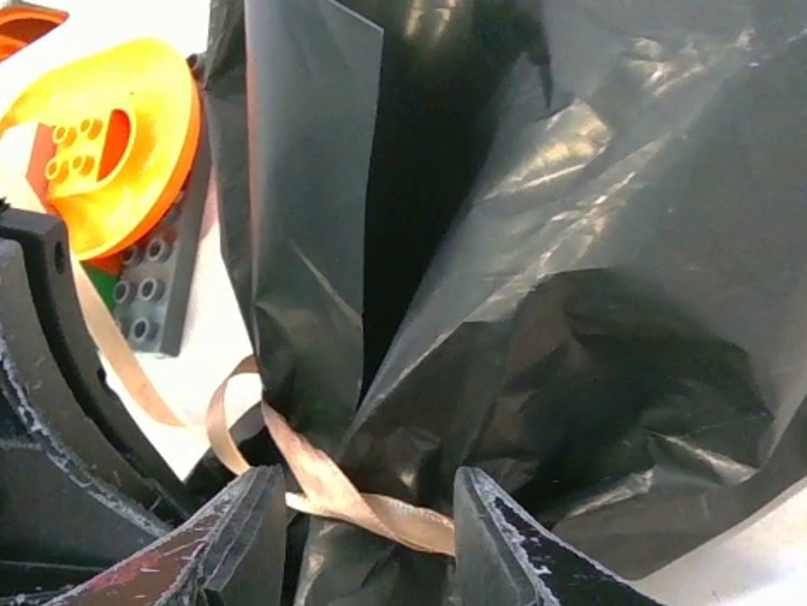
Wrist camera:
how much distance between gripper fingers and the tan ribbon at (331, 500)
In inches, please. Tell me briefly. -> 0.4 in.
